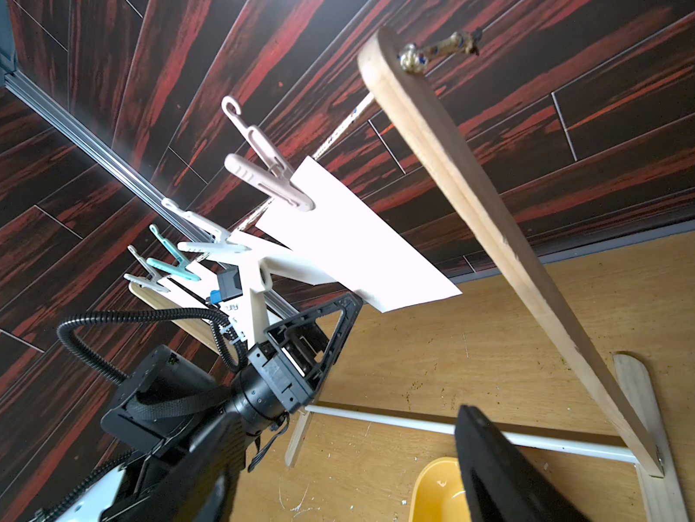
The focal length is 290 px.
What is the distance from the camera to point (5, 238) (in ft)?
2.11

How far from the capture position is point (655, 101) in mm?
355

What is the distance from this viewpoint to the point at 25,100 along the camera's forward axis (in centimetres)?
71.3

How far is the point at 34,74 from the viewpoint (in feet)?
2.21

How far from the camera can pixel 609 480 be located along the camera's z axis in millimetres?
321

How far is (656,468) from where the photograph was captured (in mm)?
284

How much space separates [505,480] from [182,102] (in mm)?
721

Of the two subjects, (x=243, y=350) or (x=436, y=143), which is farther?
(x=243, y=350)

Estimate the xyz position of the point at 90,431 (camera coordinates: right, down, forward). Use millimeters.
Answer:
(-599, 369, 674)

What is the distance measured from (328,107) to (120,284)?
70.8 cm

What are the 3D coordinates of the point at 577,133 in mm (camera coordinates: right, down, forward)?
(318, -164, 405)

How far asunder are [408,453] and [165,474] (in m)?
0.51

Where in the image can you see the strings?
(344, 125)

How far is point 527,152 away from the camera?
1.451 ft

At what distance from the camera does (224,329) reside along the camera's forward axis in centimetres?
29.1

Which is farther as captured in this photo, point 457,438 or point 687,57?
point 687,57

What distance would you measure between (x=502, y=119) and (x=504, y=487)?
46.6 cm

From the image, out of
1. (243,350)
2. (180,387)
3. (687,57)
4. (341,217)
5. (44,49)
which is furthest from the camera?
(44,49)
